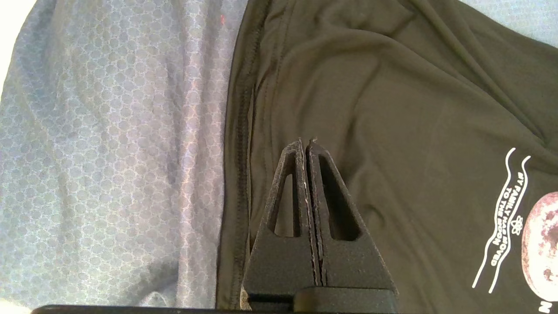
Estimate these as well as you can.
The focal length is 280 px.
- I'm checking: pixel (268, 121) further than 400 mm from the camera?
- No.
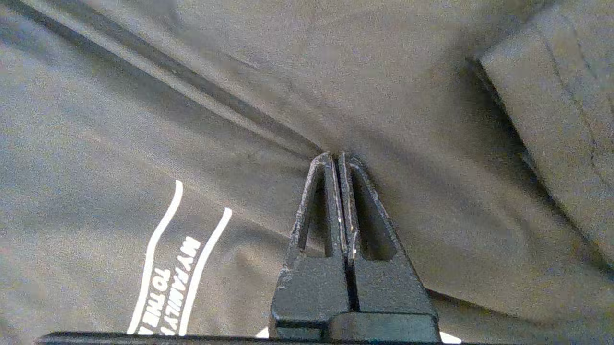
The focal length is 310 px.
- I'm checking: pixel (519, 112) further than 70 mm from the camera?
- Yes.
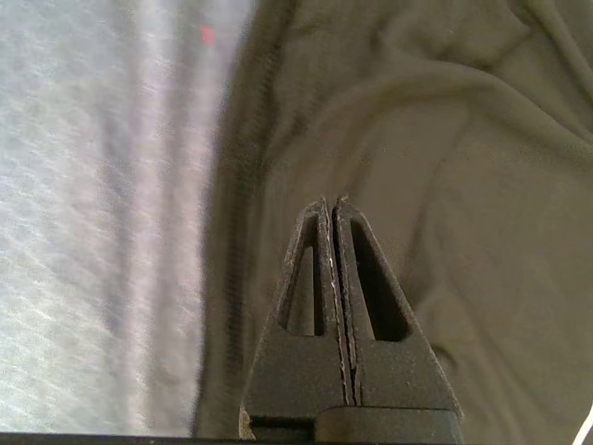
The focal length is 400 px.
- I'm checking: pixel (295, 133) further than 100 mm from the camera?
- Yes.
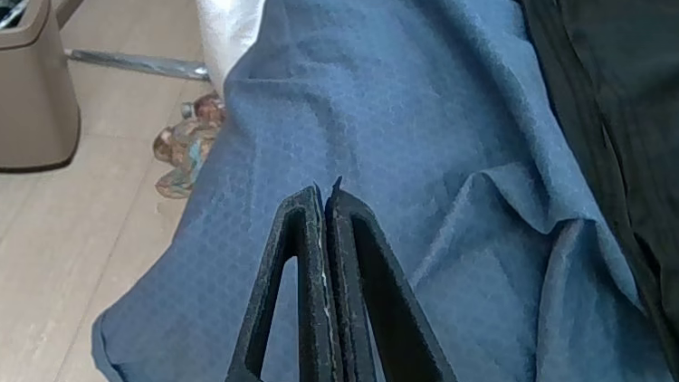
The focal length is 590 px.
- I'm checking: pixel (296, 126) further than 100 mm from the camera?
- Yes.
